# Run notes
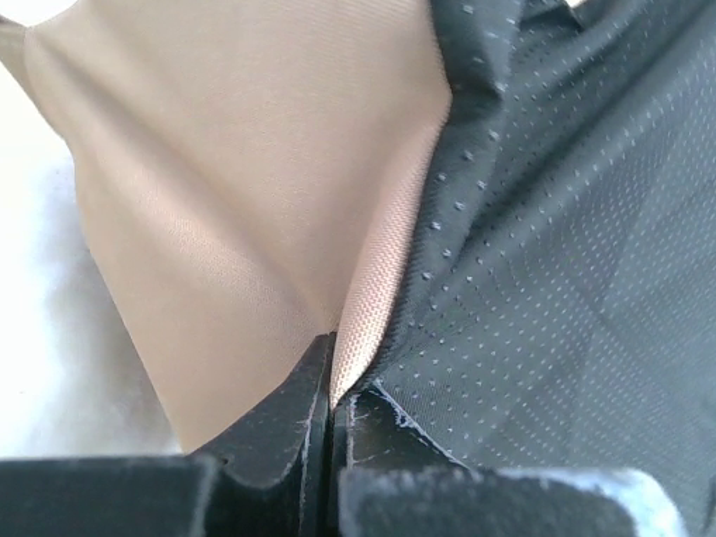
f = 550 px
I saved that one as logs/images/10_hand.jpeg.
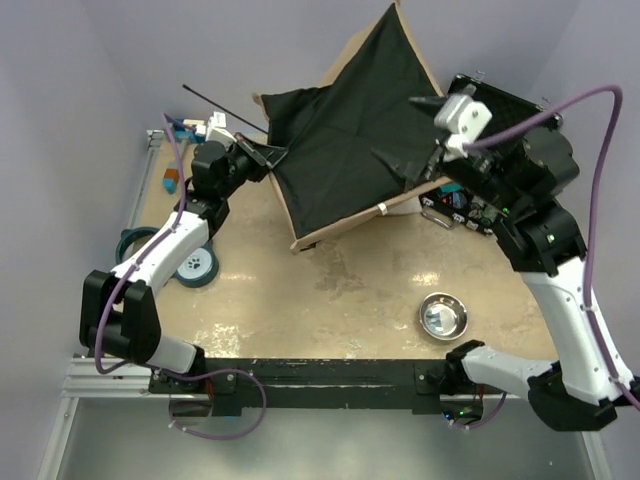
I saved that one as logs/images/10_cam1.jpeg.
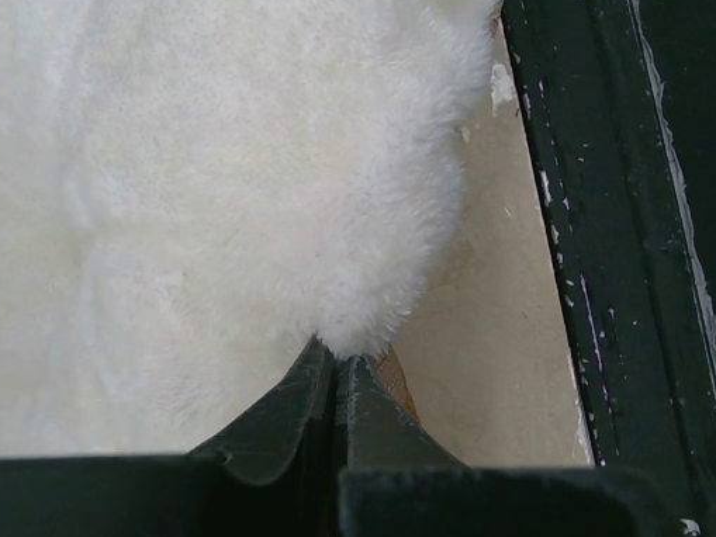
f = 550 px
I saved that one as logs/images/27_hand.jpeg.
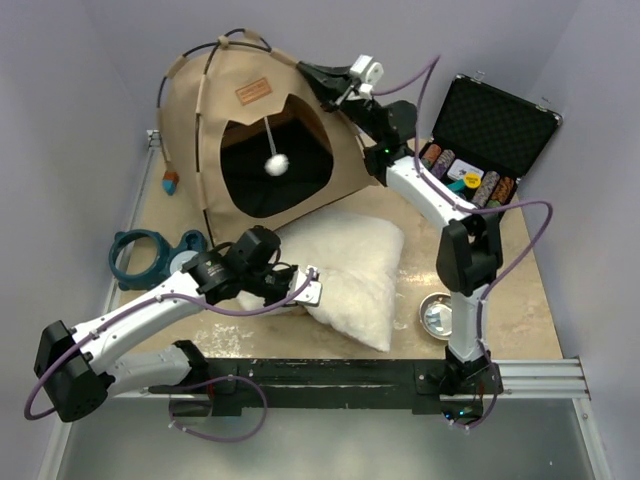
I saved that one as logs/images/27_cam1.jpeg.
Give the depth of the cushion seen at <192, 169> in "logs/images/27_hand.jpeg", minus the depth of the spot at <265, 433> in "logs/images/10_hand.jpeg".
8.9 cm
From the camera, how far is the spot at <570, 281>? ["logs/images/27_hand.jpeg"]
27.0 cm
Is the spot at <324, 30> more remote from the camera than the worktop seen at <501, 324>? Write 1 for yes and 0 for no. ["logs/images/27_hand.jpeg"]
0
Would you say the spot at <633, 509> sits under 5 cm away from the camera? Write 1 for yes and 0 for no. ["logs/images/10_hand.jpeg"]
1
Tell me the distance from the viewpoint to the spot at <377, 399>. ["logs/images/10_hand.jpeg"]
10.0 cm
